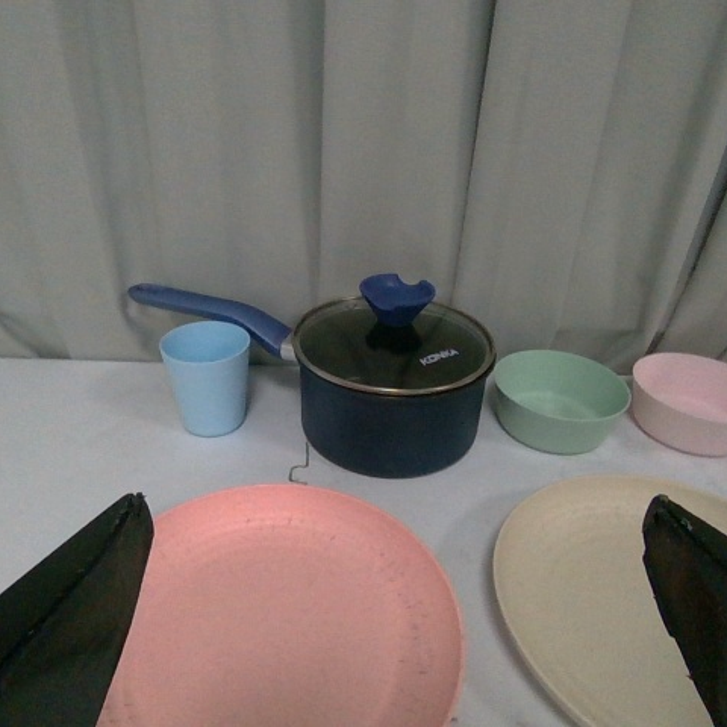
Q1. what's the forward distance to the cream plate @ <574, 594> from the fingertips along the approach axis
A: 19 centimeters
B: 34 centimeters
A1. A

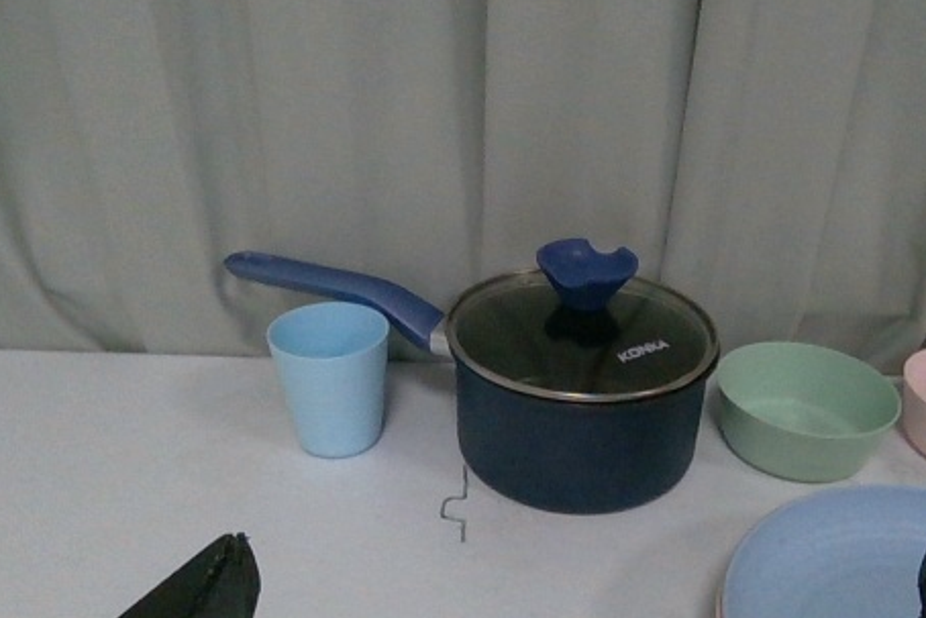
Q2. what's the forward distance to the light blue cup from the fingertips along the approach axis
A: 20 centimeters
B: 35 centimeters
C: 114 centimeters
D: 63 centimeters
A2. B

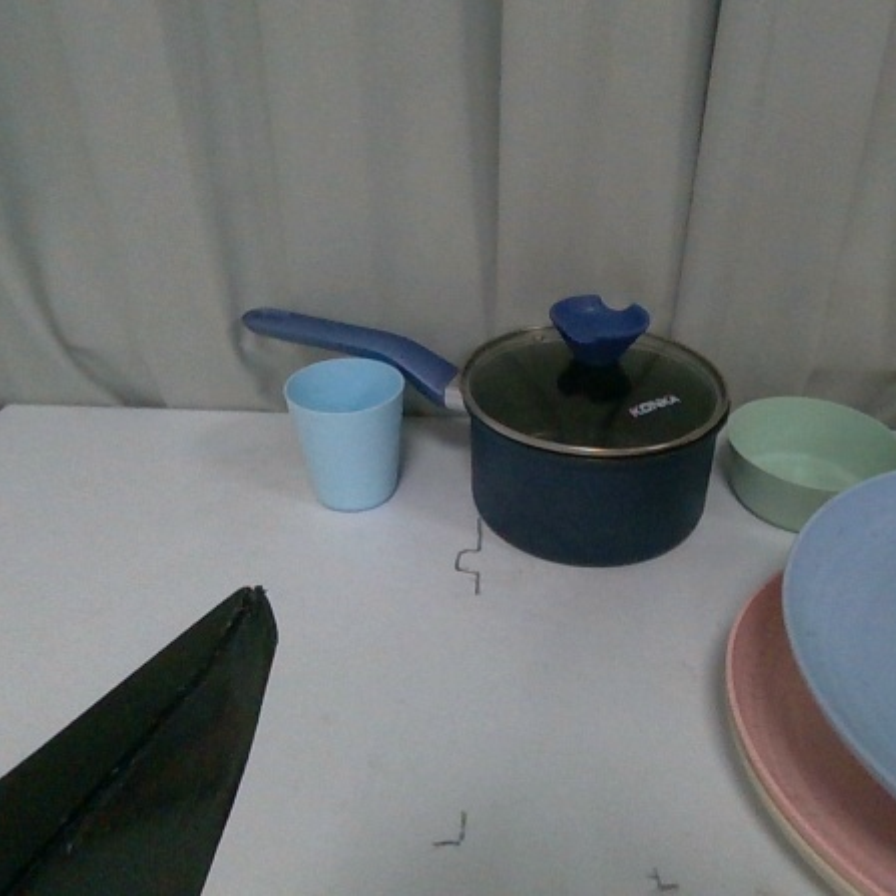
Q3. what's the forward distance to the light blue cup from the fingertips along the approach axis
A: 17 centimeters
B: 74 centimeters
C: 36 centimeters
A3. C

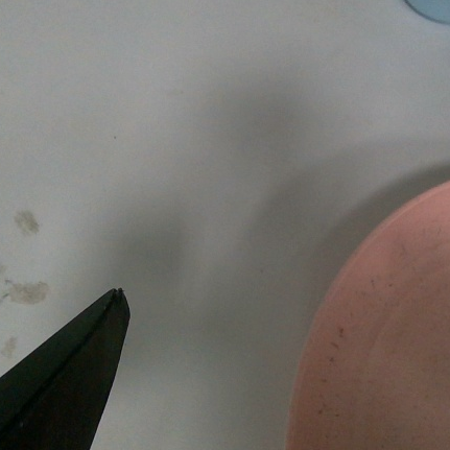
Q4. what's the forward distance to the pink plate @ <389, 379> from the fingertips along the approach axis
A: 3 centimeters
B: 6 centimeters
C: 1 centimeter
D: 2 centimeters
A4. A

